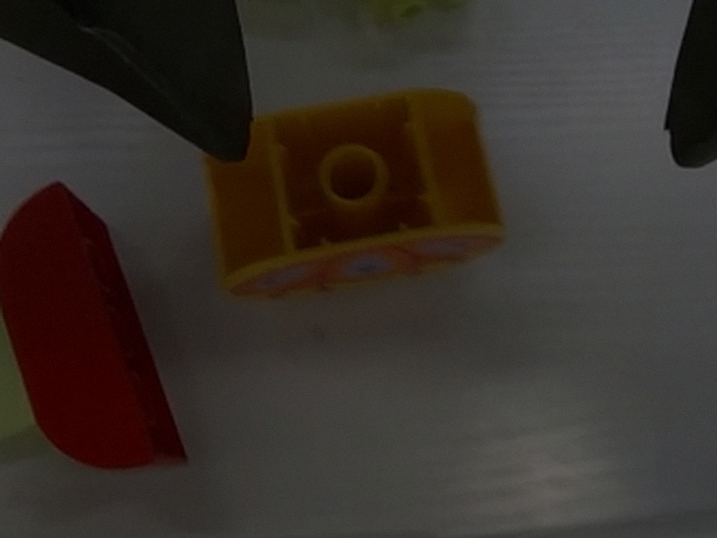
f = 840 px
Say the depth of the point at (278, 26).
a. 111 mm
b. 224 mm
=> b
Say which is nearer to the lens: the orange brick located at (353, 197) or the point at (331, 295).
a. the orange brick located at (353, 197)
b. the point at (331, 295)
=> a
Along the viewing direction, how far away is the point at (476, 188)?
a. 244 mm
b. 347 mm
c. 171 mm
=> c
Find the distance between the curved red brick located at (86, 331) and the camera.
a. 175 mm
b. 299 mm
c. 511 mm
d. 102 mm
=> a
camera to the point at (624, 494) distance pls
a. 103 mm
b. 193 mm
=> b
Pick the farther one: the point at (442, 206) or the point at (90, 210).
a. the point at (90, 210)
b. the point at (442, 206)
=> a
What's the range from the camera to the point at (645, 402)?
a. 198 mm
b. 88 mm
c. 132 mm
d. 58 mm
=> a
